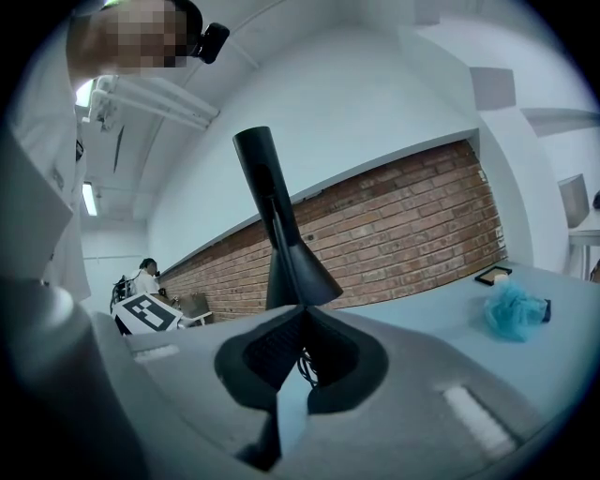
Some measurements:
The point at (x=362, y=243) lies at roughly 69 centimeters from the camera.
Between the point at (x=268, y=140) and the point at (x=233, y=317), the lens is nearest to the point at (x=268, y=140).
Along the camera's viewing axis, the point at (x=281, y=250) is 16 centimeters out.
